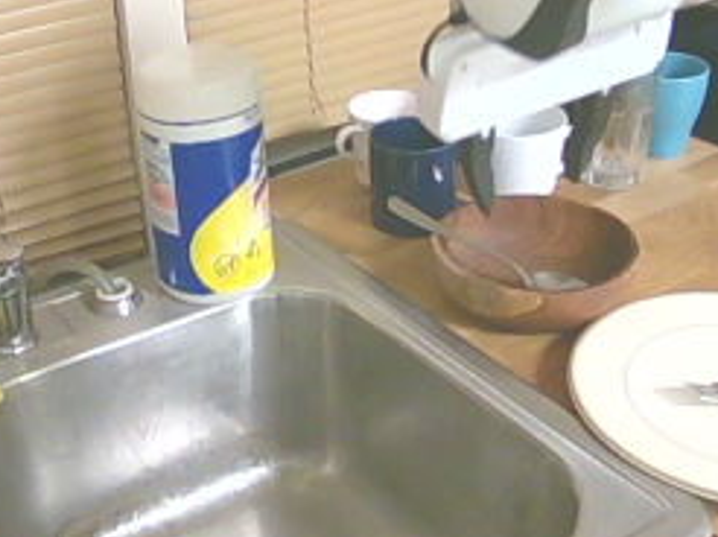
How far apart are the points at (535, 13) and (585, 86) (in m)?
0.245
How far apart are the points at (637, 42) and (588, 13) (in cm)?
24.1
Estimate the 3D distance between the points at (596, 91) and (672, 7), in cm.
20.7
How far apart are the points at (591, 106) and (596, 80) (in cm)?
3.2
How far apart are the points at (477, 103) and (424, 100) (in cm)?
3.7
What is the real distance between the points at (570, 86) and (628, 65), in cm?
5.1
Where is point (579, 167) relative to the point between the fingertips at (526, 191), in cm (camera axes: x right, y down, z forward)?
4.0, -1.9, -0.7
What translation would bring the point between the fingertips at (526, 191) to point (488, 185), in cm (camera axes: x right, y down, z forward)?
-3.9, -0.6, -4.0
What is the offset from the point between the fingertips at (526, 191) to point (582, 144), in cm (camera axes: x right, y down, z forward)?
3.8, -3.7, -2.0
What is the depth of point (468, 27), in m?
0.793
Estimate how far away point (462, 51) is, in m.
0.785
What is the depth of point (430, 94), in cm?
81.0
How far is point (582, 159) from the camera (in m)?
0.909
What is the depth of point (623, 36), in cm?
84.0
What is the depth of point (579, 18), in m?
0.628
